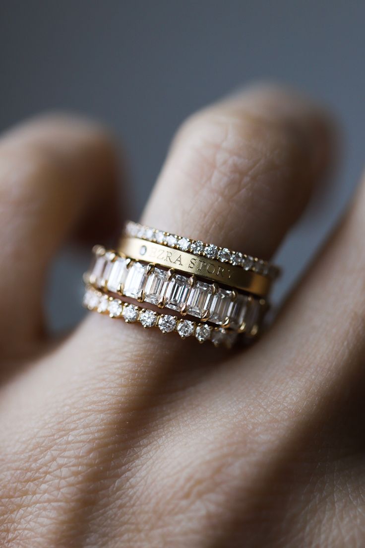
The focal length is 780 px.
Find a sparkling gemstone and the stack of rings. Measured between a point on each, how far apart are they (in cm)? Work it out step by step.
Sparkling gemstone: at (156, 286), depth ≈ 9.4 cm
Stack of rings: at (180, 286), depth ≈ 9.4 cm
Difference across the image ≈ 0.3 cm
Depth difference = 9.4 - 9.4 = 0.0 cm
Distance = √(difference across the image² + depth difference²) = √(0.3² + 0.0²) = 0.3 cm
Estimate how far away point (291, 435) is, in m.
0.09
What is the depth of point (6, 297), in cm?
10.9
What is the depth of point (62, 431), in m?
0.09
